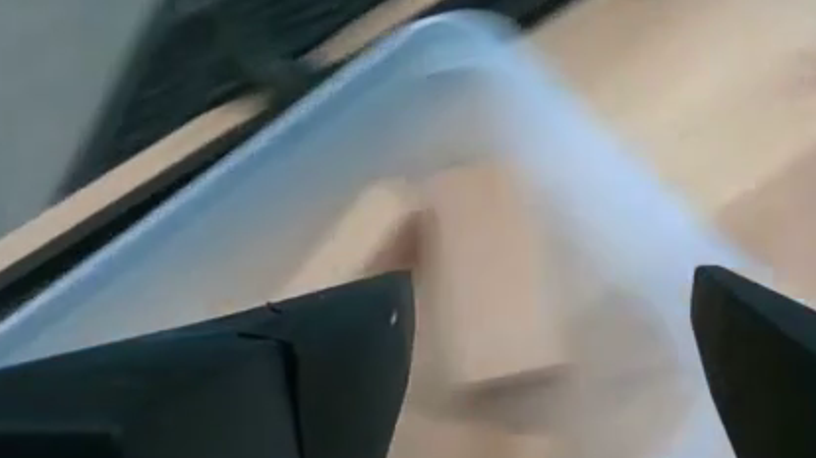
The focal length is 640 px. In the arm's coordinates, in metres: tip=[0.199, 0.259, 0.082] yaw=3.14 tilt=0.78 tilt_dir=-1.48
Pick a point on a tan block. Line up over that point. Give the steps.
Tan block: pixel (486, 270)
Going straight down, the gripper lands at: (558, 361)
Offset right in the picture ≈ -0.019 m
Offset up in the picture ≈ 0.024 m
Picture right, in the arm's axes = (cos(yaw), sin(yaw)) = (cos(3.14), sin(3.14)) = (-1.000, 0.002)
Picture up, in the arm's axes = (-sin(yaw), cos(yaw)) = (-0.002, -1.000)
Move = offset right × picture right + offset up × picture up = -0.019 × (-1.000, 0.002) + 0.024 × (-0.002, -1.000) = (0.019, -0.024) m
New position = tip + move = (0.199, 0.259) + (0.019, -0.024) = (0.218, 0.235) m
Distance to move = √(0.019² + (-0.024)²) = 0.031 m
Already lined up (within 0.02 m)? 0.031 ≥ 0.02, so no
